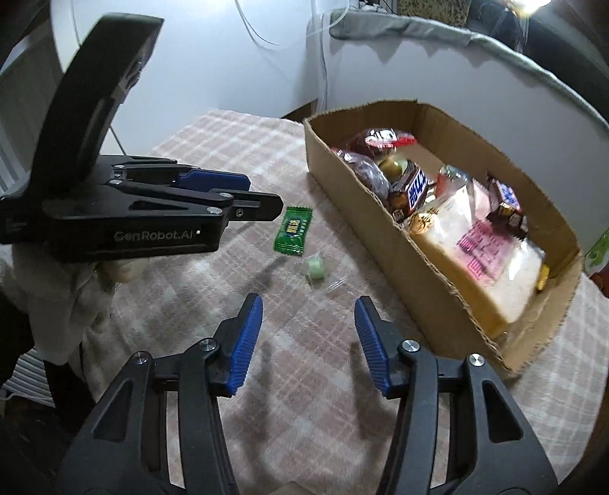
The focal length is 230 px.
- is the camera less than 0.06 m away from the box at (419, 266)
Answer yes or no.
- no
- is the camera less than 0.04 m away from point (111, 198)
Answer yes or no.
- no
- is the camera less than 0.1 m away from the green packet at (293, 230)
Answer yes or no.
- no
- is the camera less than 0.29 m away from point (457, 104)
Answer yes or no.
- no
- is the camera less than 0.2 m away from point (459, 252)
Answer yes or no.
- yes
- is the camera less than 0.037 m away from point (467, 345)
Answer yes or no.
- no
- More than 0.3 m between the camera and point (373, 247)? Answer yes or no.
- no
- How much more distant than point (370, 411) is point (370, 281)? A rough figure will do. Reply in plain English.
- Looks like 0.06 m.
